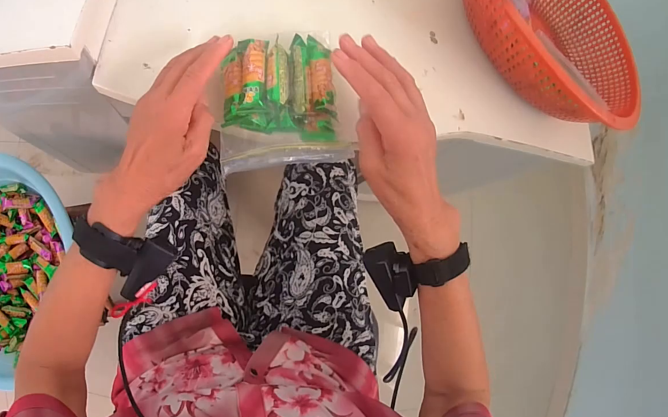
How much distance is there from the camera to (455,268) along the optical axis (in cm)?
31.7

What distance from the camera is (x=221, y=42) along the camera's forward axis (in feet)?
0.887

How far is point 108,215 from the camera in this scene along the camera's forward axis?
26.1cm

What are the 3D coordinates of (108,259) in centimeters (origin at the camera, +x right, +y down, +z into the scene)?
(-19.5, 4.7, 26.3)

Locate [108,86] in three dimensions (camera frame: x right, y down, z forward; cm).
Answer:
(-23.6, -13.3, 30.7)

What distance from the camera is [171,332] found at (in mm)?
406

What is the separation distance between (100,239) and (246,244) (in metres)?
0.740

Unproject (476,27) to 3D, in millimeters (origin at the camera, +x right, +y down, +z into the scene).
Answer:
(202, -237, 405)

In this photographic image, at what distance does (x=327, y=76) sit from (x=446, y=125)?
164mm

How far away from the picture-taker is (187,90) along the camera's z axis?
25.7cm

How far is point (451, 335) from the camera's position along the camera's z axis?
0.331 m

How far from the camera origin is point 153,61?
0.318 meters

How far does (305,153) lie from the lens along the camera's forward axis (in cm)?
30.5

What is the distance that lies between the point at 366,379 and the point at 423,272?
23.7cm

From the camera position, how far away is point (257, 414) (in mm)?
278
